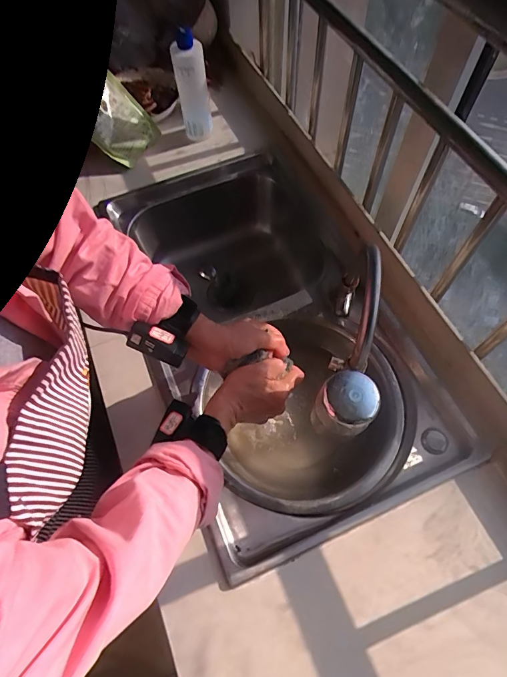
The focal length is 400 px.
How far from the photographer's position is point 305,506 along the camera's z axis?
0.570 m

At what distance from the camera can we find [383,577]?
51.0 cm

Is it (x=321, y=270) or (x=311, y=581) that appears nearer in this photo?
(x=311, y=581)

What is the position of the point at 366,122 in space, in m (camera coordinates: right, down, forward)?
(0.263, -0.503, 0.922)

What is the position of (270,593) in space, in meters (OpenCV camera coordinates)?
(0.022, 0.328, 0.510)

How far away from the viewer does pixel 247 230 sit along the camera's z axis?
100.5 centimetres

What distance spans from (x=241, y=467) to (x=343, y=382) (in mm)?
310

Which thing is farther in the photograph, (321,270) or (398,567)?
(321,270)

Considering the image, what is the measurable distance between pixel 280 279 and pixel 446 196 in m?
0.384

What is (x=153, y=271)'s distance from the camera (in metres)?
0.489

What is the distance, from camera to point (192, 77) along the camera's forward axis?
2.676ft

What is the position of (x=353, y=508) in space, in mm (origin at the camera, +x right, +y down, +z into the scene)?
(141, 239, 556)

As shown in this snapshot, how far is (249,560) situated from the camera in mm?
532

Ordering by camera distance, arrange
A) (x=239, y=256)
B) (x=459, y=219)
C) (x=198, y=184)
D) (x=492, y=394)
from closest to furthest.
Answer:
(x=492, y=394), (x=459, y=219), (x=198, y=184), (x=239, y=256)

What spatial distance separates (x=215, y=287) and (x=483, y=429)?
63.1 cm

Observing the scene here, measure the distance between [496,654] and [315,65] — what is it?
3.481ft

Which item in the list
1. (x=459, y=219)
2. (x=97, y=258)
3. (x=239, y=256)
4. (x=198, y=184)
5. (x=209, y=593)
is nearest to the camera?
(x=97, y=258)

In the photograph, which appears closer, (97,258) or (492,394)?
(97,258)

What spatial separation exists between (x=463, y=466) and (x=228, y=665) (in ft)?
1.320

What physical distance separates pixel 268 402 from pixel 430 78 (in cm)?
68.4

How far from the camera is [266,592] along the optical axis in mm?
511

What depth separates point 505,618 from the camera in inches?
19.21

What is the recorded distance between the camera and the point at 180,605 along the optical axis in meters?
0.507
